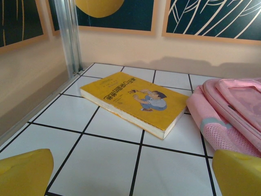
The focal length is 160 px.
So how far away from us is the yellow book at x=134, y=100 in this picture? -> 33cm from the camera.
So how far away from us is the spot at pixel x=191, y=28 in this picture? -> 42cm from the camera.
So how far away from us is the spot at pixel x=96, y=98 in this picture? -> 33cm from the camera.
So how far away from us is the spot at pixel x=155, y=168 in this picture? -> 22cm from the camera.
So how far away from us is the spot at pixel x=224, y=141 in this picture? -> 22cm from the camera.
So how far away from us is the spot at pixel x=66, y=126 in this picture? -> 28cm from the camera.
